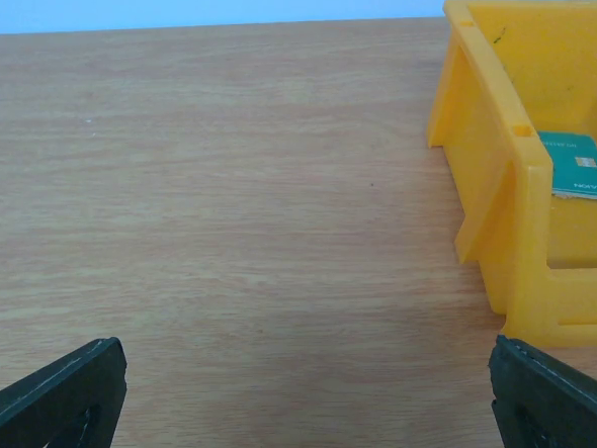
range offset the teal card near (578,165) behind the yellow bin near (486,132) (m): 0.06
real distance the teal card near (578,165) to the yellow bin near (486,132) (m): 0.10
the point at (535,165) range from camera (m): 0.13
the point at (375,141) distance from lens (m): 0.26
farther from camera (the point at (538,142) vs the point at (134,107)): point at (134,107)
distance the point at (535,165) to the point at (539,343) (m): 0.07
